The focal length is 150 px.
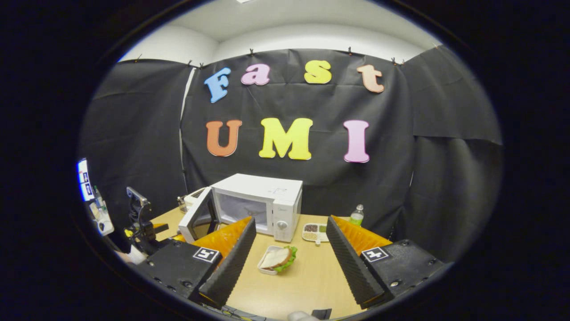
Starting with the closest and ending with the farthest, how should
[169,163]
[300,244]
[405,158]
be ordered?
[300,244] → [405,158] → [169,163]

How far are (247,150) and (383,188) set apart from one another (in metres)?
0.990

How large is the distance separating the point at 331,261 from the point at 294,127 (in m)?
0.871

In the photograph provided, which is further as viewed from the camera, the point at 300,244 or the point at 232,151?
the point at 232,151

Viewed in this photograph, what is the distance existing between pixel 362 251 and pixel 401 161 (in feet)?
3.141

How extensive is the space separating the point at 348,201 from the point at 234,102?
115.2 centimetres

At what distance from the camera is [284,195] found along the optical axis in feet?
1.901

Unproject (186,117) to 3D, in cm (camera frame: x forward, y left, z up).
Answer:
(101.6, 92.5, 48.8)

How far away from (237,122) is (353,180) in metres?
0.925

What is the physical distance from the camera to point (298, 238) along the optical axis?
0.590 meters

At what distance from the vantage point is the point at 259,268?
1.215 ft

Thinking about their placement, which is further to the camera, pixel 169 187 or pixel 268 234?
pixel 169 187

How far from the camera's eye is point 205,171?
105.3 centimetres

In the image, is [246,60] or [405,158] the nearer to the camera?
[405,158]

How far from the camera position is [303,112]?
88.2 cm

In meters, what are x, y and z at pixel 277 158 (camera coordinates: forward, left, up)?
(0.958, 0.065, 0.043)

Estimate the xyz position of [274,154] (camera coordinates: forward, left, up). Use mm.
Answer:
(962, 83, 74)

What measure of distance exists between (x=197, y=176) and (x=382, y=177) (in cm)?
143.7

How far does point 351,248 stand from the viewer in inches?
3.09

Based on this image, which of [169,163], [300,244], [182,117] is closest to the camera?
[300,244]

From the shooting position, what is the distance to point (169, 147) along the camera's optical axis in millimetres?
807

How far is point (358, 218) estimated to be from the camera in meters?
0.527

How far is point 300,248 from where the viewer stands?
523 millimetres
